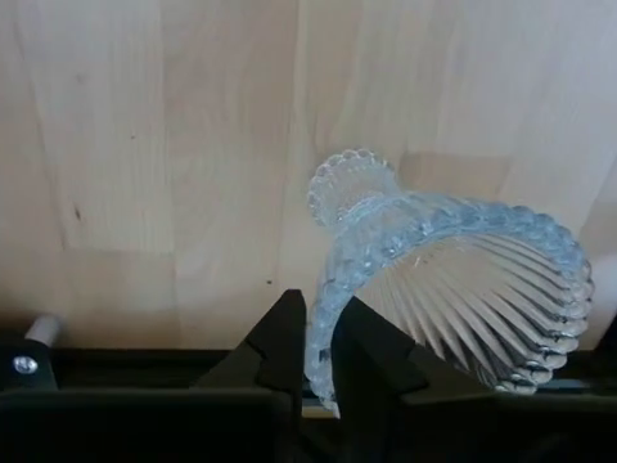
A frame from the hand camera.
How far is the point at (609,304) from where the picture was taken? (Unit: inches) 10 inches.
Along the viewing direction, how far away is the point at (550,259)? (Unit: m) 0.11 metres.
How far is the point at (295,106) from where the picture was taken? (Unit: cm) 16 centimetres.
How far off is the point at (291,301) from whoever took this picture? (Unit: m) 0.10 metres.
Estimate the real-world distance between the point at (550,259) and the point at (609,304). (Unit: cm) 17 centimetres.
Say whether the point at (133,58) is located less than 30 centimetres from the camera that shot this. Yep.
